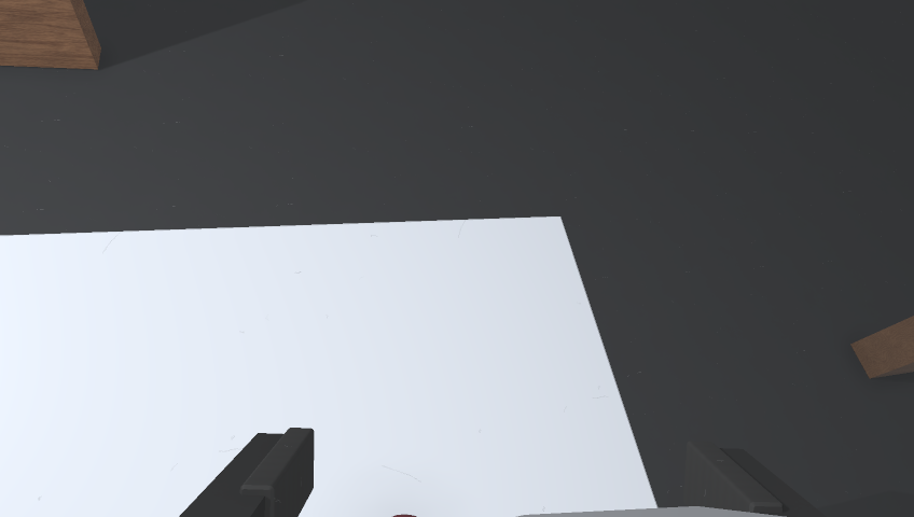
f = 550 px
How much reach is still needed along the approach axis to get level with point (x=465, y=391)?
=> Roughly 0.242 m ahead of the tips.
What's the distance to point (x=225, y=424) from the camera position?
=> 0.320 m from the camera.
Which way is point (x=465, y=391) from the fingertips, left or right, and how far?
=> 0.005 m left or so.
